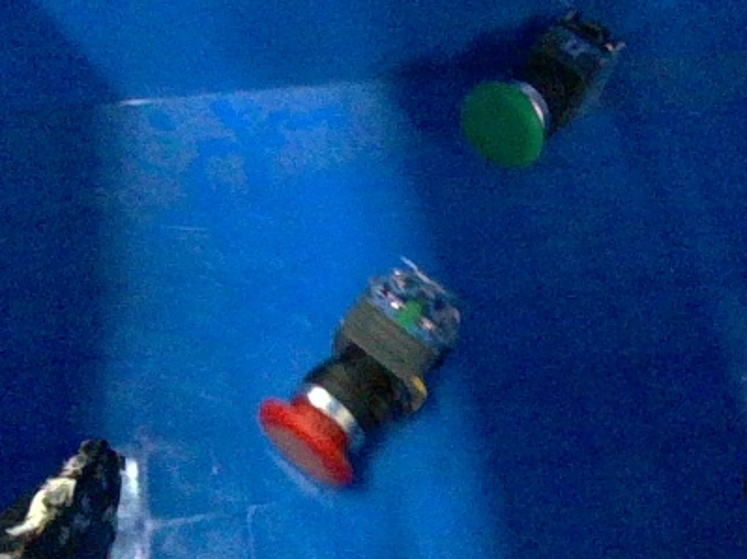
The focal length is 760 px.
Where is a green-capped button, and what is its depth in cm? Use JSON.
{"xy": [508, 124], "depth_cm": 28.9}
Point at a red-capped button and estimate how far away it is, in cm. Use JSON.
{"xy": [362, 376], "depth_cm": 23.9}
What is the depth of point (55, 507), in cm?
8.2
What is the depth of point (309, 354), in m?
0.28
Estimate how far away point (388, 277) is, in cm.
25.6
